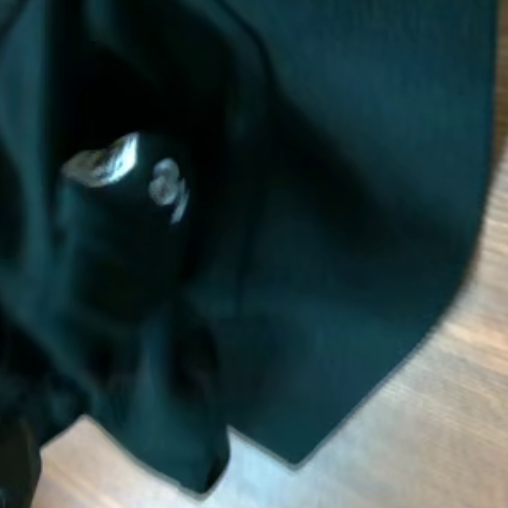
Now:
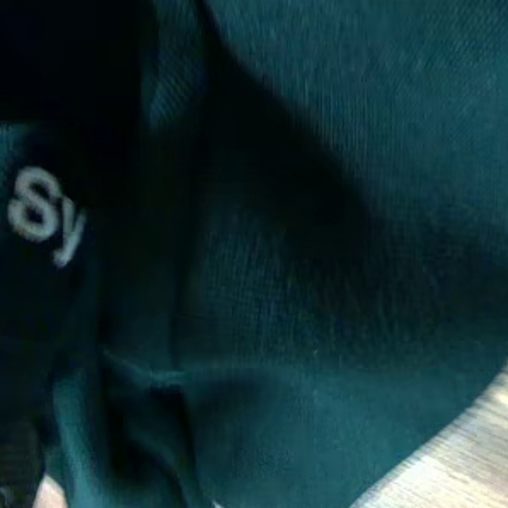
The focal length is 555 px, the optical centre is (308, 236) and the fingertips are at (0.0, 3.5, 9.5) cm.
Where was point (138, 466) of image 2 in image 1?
[188, 387]
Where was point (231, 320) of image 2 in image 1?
[280, 269]
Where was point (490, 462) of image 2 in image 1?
[442, 375]
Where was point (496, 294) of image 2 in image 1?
[448, 252]
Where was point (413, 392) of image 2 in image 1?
[392, 322]
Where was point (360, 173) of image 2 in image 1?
[364, 172]
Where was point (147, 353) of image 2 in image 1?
[217, 293]
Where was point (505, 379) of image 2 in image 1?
[451, 309]
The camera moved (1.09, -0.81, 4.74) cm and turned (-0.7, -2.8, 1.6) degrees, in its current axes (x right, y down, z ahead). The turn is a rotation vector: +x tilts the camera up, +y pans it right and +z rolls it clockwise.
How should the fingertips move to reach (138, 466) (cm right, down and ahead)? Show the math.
In image 1: (188, 387)
Lens distortion: small
With the camera's turn undone = (188, 387) rotated by (0.7, 2.8, -1.6) degrees = (221, 381)
Disparity in y = 381 - 466 = -85 px
Pixels from centre = 381 - 236 = 145 px
Depth = (focal length · move down - pixels from centre · move ahead) / disparity = (555 · (-0.81) - 145 · 4.74) / (-85) = (-449.55 - 687.3) / (-85) = -1136.85 / (-85) = 13.4 cm
Right of the camera = (x - centre x) · depth / focal length = (138 - 308) · 13.4 / 555 = -4.1 cm
Down from the camera = (y - centre y) · depth / focal length = (466 - 236) · 13.4 / 555 = 5.6 cm
From the fingertips = (right, down, depth) - fingertips = (-4.1, 5.6, 13.4) - (0.0, 3.5, 9.5) = (-4.1, 2.1, 3.9) cm
Between the fingers? no
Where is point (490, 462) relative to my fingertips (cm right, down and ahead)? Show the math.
In image 1: (442, 375)
Lens distortion: small
With the camera's turn undone = (442, 375) rotated by (0.7, 2.8, -1.6) degrees = (474, 365)
Disparity in y = 365 - 462 = -97 px
Pixels from centre = 365 - 236 = 129 px
Depth = (focal length · move down - pixels from centre · move ahead) / disparity = (555 · (-0.81) - 129 · 4.74) / (-97) = (-449.55 - 611.46) / (-97) = -1061.01 / (-97) = 10.9 cm
Right of the camera = (x - centre x) · depth / focal length = (490 - 308) · 10.9 / 555 = 3.6 cm
Down from the camera = (y - centre y) · depth / focal length = (462 - 236) · 10.9 / 555 = 4.4 cm
From the fingertips = (right, down, depth) - fingertips = (3.6, 4.4, 10.9) - (0.0, 3.5, 9.5) = (3.6, 0.9, 1.4) cm
Between the fingers? maybe
